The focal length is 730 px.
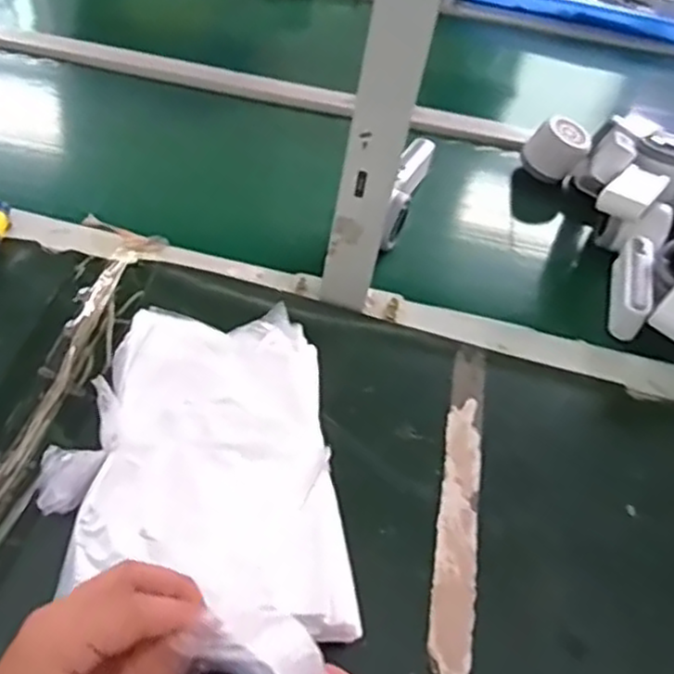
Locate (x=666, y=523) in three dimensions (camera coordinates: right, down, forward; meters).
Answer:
(0.237, 0.134, 0.580)

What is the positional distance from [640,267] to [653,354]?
82 mm

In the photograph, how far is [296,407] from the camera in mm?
507

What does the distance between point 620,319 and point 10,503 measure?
535 millimetres

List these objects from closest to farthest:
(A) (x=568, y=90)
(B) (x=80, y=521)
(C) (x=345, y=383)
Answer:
1. (B) (x=80, y=521)
2. (C) (x=345, y=383)
3. (A) (x=568, y=90)

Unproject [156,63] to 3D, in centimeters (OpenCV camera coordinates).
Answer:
(-23.3, -35.2, 89.6)

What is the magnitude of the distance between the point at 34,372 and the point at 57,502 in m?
0.128

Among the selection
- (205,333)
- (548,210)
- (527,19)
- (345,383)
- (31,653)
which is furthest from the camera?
(527,19)

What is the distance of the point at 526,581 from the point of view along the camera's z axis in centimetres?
52.0

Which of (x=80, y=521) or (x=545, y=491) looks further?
(x=545, y=491)

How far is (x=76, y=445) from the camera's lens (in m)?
0.513

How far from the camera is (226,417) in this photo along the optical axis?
1.625ft

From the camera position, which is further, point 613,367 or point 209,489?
point 613,367

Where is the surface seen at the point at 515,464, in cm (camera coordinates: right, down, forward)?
(13.2, 9.4, 57.8)

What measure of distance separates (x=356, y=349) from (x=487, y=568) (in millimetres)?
189

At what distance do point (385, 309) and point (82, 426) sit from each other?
0.280m

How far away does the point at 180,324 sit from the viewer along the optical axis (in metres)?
0.531

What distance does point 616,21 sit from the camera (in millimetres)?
1106

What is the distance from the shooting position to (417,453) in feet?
1.853

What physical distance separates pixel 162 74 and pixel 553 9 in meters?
0.612

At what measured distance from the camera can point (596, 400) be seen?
2.094 ft

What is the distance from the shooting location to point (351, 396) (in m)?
0.579

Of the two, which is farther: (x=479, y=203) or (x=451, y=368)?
(x=479, y=203)
